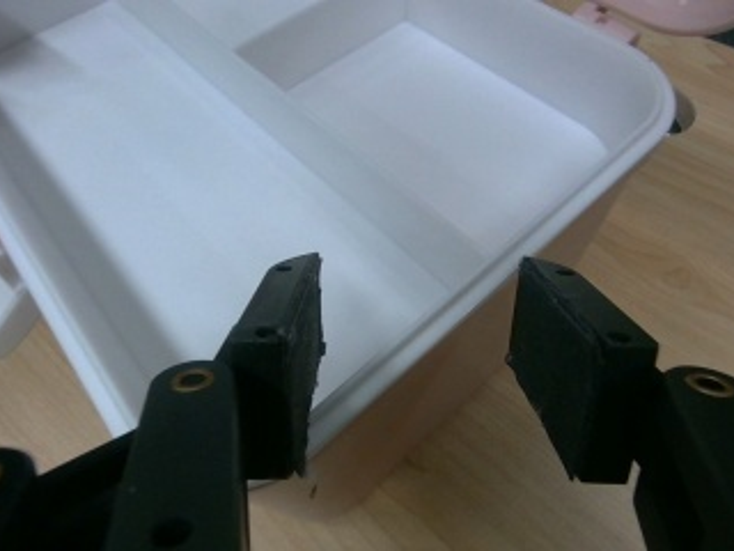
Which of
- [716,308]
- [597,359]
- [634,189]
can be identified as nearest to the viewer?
[597,359]

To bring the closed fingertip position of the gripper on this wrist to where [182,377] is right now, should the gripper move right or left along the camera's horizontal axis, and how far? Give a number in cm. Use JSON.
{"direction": "left", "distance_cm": 3.6}

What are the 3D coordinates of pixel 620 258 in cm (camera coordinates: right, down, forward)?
(13.0, -0.9, 25.4)

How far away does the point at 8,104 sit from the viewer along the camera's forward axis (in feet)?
0.715

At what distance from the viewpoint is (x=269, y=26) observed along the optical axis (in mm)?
243

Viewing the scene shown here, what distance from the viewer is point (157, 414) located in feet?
0.207

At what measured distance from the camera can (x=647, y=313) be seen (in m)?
0.237

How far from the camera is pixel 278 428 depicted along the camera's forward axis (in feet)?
0.252

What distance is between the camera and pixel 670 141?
292mm

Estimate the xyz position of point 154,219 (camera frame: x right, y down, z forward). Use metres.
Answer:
(-0.082, -0.022, 0.194)

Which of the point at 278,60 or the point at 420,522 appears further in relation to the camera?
the point at 278,60

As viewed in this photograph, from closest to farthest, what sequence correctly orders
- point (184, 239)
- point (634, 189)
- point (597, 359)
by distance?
point (597, 359)
point (184, 239)
point (634, 189)

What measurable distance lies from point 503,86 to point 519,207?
0.252 feet

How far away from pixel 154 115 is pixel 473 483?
20.7 cm

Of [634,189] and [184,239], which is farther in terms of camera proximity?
[634,189]

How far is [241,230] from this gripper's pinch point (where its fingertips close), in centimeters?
10.2

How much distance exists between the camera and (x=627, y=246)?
0.257 metres

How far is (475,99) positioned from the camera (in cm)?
25.2

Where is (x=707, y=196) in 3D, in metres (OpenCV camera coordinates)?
(0.186, -0.043, 0.270)

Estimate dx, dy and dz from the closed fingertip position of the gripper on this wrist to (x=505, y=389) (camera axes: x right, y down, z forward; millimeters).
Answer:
(53, 44, 111)

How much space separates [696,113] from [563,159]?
13.9 centimetres

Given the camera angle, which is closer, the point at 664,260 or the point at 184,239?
the point at 184,239

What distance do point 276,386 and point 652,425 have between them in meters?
0.055

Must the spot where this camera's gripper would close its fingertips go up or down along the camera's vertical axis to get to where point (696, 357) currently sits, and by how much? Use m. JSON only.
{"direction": "down", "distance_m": 0.031}

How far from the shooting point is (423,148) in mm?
239

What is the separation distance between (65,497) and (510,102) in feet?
0.806

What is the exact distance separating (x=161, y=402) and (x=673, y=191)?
0.292m
